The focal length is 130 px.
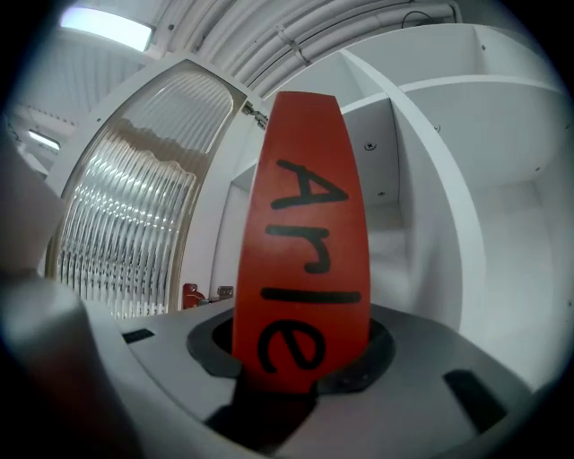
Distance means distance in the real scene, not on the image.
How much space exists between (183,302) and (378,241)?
368 mm

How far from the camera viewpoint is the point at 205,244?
0.195 metres

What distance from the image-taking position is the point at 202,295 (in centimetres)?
17.6

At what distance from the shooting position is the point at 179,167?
0.176 m

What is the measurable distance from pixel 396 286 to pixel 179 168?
1.461ft

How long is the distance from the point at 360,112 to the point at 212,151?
24.9 centimetres

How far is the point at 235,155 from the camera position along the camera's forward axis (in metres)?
0.253

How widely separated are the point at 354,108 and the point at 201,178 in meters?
0.239

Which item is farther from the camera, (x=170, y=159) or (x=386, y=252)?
(x=386, y=252)

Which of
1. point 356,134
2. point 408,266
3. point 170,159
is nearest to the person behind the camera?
point 356,134

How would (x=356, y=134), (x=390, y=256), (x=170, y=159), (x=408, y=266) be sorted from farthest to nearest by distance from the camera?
(x=390, y=256) > (x=408, y=266) > (x=170, y=159) > (x=356, y=134)

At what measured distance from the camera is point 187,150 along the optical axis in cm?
18.5

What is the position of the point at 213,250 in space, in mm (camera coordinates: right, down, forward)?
(-124, 36, 204)

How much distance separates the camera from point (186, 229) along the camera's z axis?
176 millimetres

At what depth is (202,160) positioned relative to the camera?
203 mm

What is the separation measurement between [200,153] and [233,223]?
0.472 feet

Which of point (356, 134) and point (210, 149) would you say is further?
point (210, 149)

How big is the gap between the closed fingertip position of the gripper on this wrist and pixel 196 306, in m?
0.160

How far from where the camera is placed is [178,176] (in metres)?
0.175

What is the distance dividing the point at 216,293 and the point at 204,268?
4.9cm

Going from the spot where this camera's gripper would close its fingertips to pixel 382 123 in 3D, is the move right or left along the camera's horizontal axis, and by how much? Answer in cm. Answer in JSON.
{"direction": "right", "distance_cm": 10.3}

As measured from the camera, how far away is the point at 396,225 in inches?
9.37

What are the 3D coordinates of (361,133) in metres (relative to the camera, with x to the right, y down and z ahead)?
(0.080, -0.106, 0.122)

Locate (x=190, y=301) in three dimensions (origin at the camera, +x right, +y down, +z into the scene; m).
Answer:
(-0.147, 0.109, 0.161)

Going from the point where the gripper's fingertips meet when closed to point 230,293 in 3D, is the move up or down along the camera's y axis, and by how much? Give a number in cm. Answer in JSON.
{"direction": "down", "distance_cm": 6.3}

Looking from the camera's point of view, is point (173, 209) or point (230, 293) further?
point (230, 293)

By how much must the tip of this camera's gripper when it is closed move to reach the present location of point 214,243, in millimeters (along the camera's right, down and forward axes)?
(-117, -28, 100)
